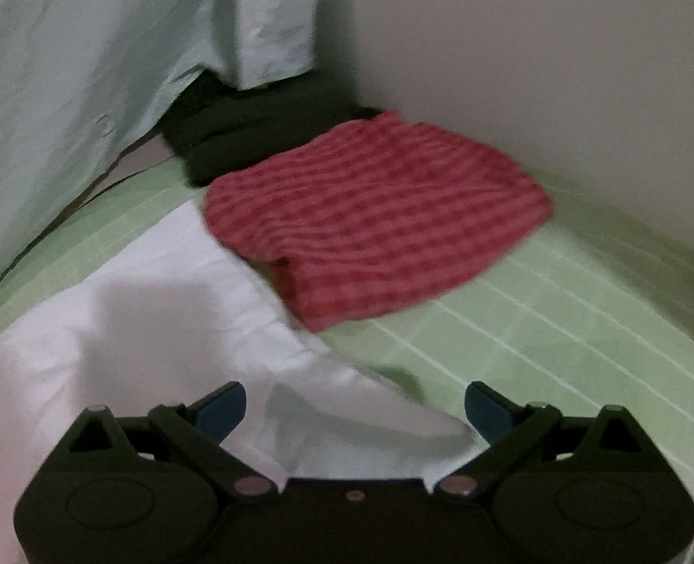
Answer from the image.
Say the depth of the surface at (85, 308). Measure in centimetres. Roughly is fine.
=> It's roughly 22cm from the lens.
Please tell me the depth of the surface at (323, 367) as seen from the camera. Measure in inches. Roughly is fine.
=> Approximately 7in.
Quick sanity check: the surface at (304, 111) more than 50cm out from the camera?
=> no
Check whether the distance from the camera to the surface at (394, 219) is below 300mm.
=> yes
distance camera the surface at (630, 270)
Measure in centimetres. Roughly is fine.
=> It's roughly 21cm from the lens.
